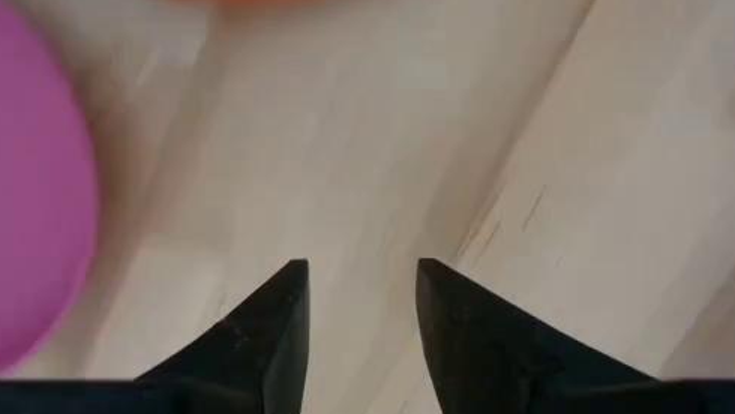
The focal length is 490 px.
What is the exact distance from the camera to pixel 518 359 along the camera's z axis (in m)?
0.067

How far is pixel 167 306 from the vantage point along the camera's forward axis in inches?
9.13

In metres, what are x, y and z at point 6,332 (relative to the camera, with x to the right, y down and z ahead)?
(-0.175, 0.061, 0.220)

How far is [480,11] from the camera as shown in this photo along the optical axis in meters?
0.202

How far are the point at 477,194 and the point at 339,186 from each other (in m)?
0.061

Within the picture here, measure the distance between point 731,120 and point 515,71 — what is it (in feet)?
0.301

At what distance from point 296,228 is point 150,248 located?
0.234 ft

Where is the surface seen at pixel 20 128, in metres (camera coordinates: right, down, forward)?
(-0.157, -0.036, 0.204)

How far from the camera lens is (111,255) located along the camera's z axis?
22.5 centimetres

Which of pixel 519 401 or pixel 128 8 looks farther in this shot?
pixel 128 8

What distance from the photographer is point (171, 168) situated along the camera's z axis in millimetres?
215

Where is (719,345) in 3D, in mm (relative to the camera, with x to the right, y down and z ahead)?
(160, 63, 237)

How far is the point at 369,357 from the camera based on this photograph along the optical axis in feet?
0.784

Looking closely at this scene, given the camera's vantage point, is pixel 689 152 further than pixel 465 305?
Yes

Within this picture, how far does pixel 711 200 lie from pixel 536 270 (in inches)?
3.09

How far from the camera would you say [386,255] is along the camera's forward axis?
0.741ft

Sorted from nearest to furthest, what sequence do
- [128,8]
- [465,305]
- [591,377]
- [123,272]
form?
[591,377] < [465,305] < [128,8] < [123,272]

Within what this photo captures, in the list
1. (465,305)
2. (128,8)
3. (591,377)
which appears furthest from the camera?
(128,8)

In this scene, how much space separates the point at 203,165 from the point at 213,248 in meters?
0.040

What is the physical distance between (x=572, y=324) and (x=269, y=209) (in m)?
0.150

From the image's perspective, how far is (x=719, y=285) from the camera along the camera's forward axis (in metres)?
0.231

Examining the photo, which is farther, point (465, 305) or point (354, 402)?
point (354, 402)

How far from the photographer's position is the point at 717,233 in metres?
0.225
